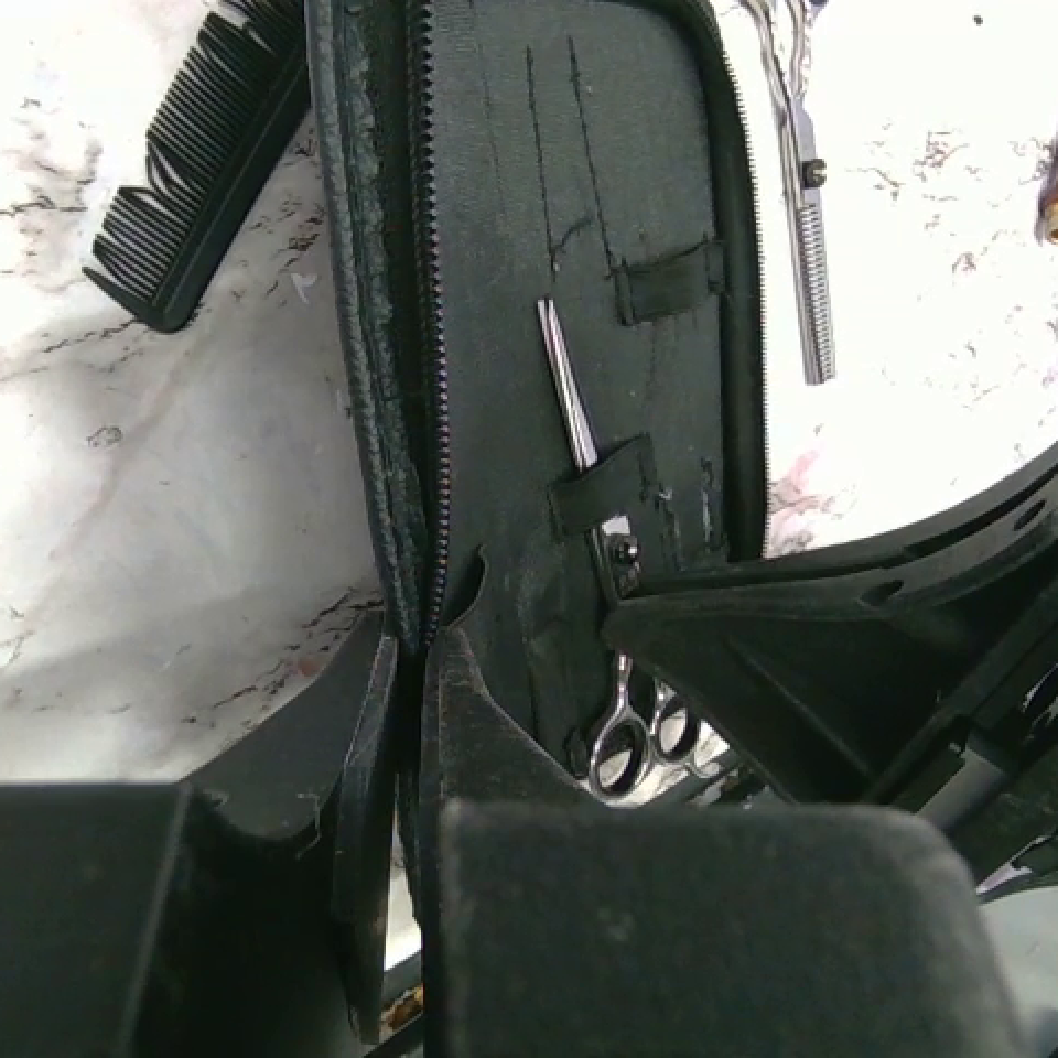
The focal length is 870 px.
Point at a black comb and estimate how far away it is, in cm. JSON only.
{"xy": [199, 155], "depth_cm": 16.3}
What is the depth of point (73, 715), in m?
0.165
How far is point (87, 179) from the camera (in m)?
0.152
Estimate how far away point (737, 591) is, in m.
0.213
